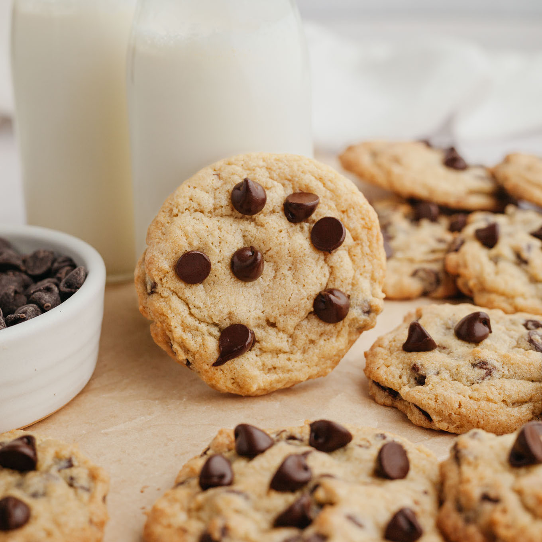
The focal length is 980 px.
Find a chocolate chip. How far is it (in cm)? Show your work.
Pixel: (234, 343)
Edge pixels: (212, 366), (248, 328)
Size in pixels = √((248 − 212)² + (366 − 328)²) = 52 px
Physical size ≈ 1.5 cm
Depth = focal length × physical size / size in pixels = 980 × 1.5 / 52 = 28.3 cm
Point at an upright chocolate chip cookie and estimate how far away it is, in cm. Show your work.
Pixel: (261, 272)
Edge pixels: (153, 335), (370, 207)
Size in pixels = √((370 − 153)² + (335 − 207)²) = 252 px
Physical size ≈ 7.7 cm
Depth = focal length × physical size / size in pixels = 980 × 7.7 / 252 = 29.9 cm
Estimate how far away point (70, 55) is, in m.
0.34
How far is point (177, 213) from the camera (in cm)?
30.3
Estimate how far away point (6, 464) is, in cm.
25.2
